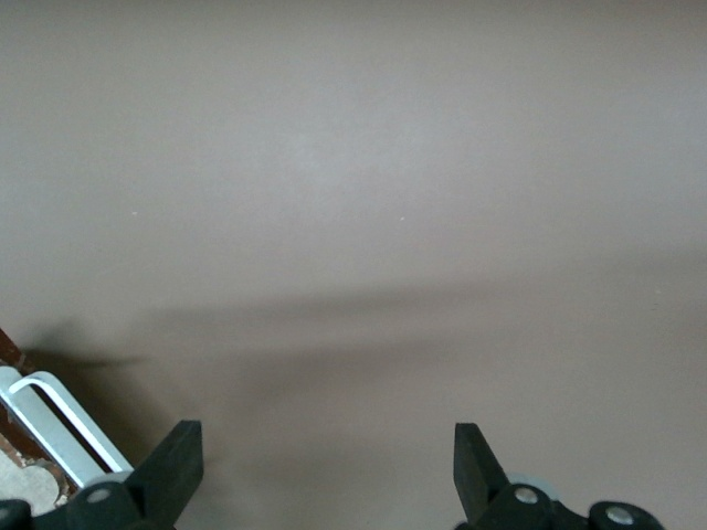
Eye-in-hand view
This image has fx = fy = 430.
Question: what is distance of pixel (143, 152) to the camera
A rough figure will do. Write numbers in words.
Answer: Five hundred twenty-one millimetres.

Question: What's the range from the camera to pixel (673, 247)? A rough figure will do. Write numbers in words.
Answer: Five hundred fifty-nine millimetres.

Question: Pixel (144, 223) — depth? A rough figure will do. Write numbers in words.
Answer: Five hundred thirty-six millimetres.

Question: depth of pixel (621, 211)
A rough figure will do. Write numbers in words.
Answer: Five hundred forty-nine millimetres.

